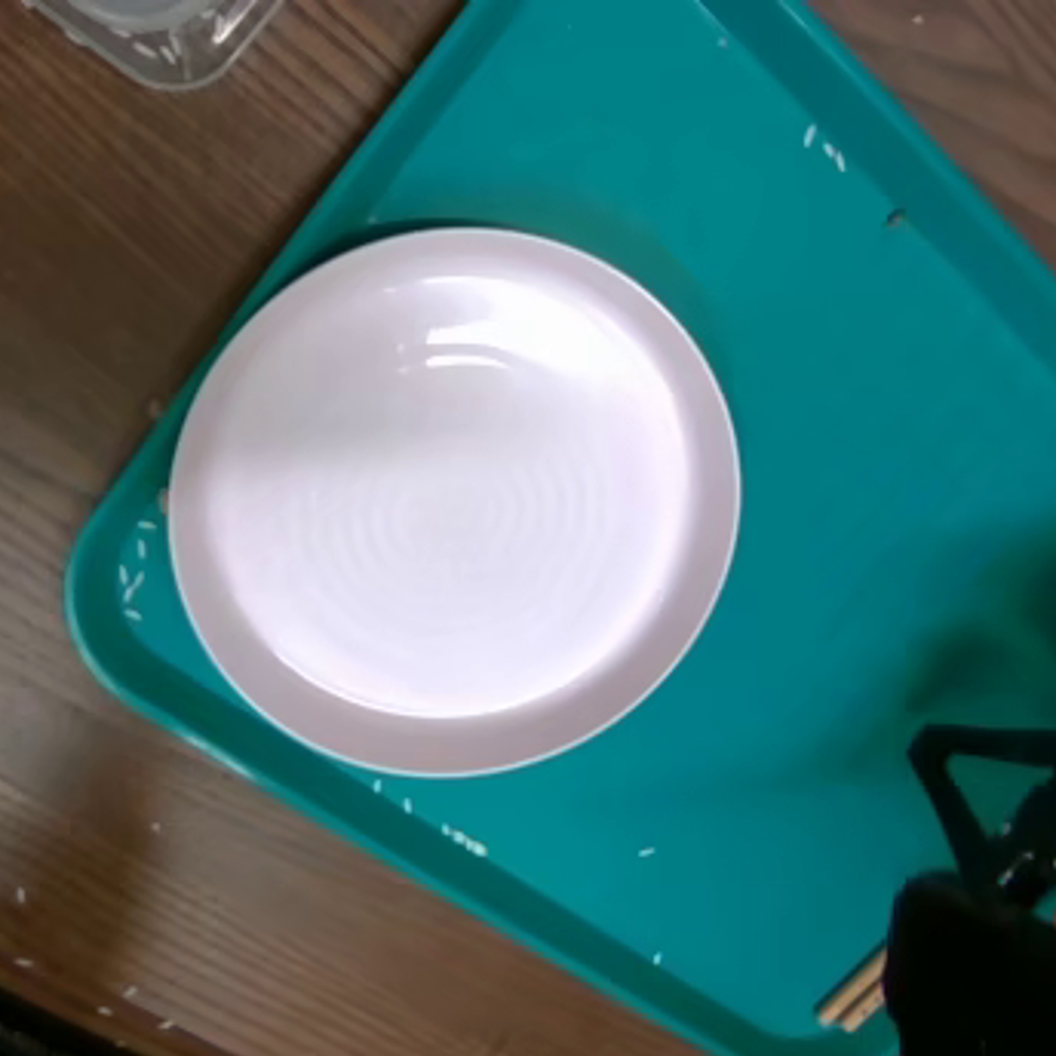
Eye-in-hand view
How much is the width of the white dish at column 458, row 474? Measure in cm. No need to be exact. 19 centimeters
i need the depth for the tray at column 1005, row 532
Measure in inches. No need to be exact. 15 inches
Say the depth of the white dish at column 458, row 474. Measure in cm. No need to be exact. 34 centimeters
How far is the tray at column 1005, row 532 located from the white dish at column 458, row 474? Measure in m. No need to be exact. 0.21 meters
